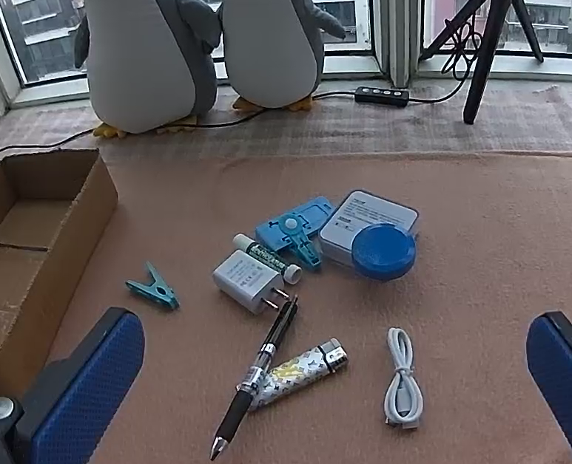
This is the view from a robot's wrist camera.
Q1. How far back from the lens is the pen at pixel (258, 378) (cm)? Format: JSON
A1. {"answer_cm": 30.5}

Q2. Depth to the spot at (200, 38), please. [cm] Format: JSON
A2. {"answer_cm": 52.5}

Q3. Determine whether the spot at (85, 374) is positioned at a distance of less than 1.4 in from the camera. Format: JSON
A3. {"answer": false}

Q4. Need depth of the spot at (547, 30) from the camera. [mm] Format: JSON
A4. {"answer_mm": 545}

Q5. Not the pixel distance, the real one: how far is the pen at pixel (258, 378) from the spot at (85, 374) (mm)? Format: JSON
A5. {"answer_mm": 232}

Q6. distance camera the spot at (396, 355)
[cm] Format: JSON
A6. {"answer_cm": 30.3}

